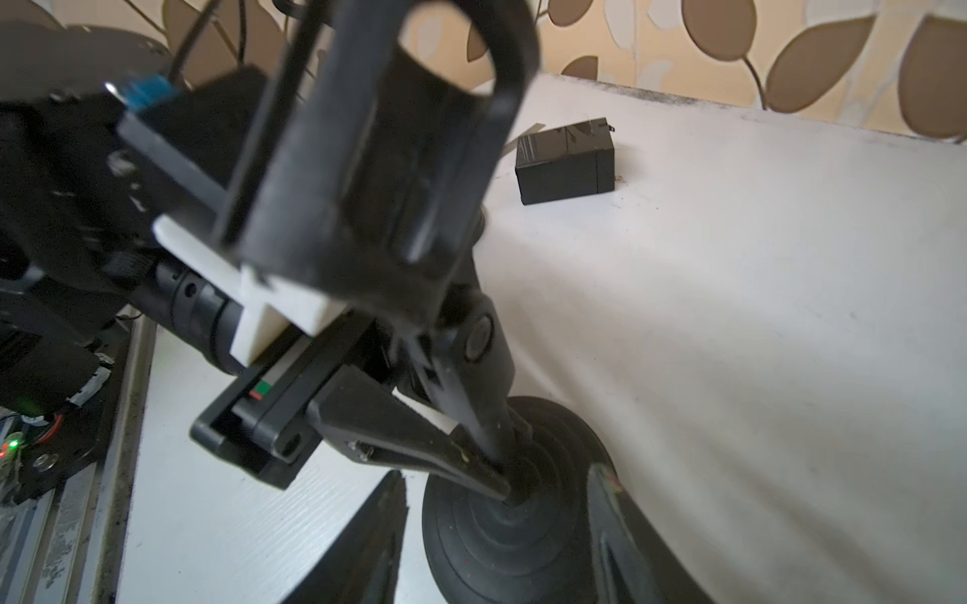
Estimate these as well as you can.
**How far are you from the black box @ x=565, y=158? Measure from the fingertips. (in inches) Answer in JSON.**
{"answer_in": 12.4}

